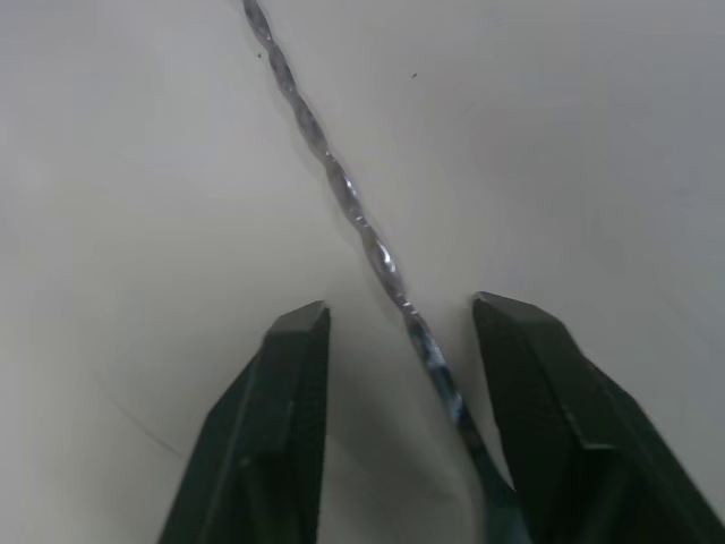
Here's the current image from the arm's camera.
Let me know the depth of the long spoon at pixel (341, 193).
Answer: Estimated at 0.113 m.
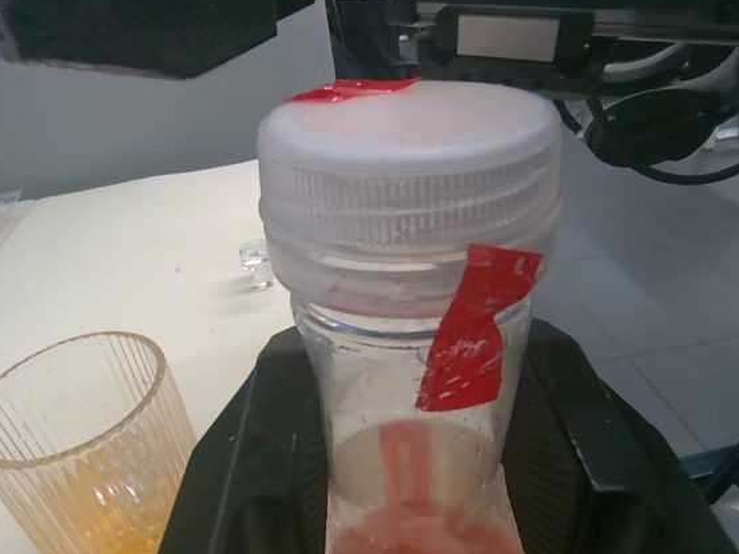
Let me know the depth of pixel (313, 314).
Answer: Estimated at 0.064 m.
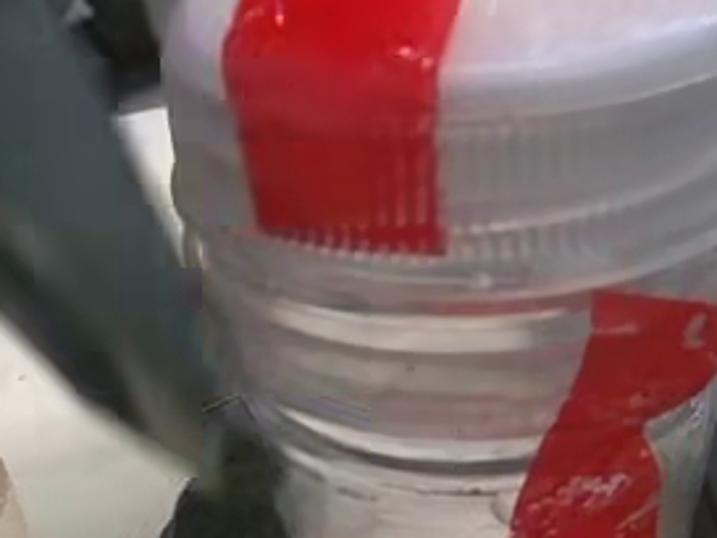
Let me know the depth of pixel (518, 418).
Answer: Estimated at 0.056 m.
